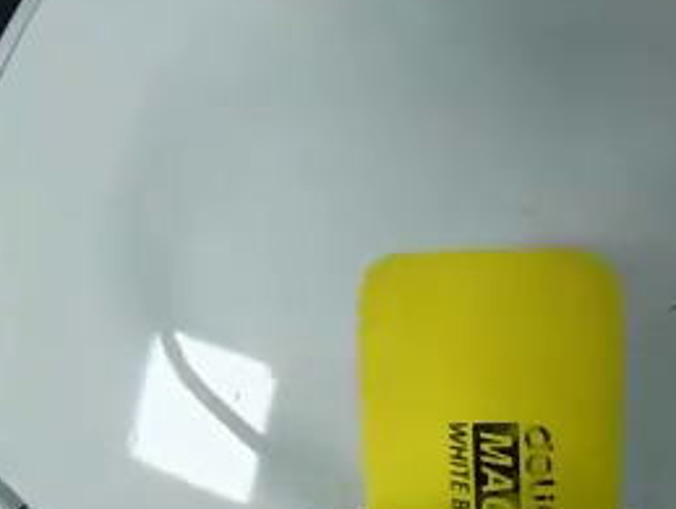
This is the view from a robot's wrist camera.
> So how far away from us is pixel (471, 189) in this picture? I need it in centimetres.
Roughly 17.8cm.
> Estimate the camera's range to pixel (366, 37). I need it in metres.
Roughly 0.197m.
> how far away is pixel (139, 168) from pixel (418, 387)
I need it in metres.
Roughly 0.159m.
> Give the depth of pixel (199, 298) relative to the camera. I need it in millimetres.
Roughly 191mm.
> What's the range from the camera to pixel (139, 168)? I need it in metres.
Roughly 0.206m.
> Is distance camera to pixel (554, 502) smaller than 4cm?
No.
